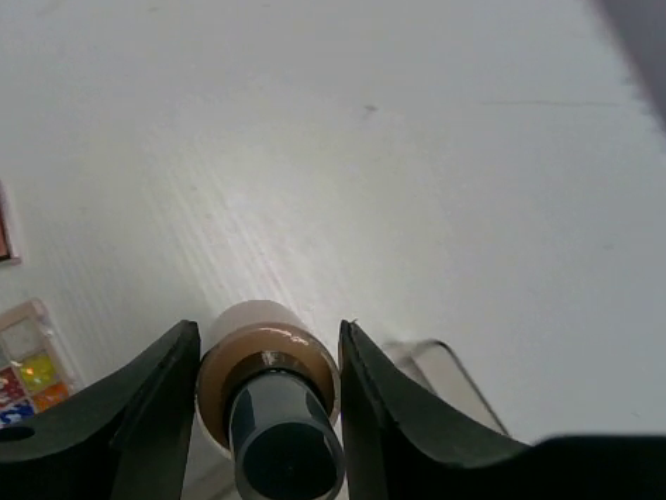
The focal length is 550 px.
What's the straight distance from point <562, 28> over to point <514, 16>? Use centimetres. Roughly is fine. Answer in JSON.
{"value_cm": 3}

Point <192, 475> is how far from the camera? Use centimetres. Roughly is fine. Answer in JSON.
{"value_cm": 8}

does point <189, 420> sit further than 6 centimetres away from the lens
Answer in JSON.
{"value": true}

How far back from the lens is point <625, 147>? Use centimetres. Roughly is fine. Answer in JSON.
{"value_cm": 38}

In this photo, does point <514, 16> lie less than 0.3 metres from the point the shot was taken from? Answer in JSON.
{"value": false}

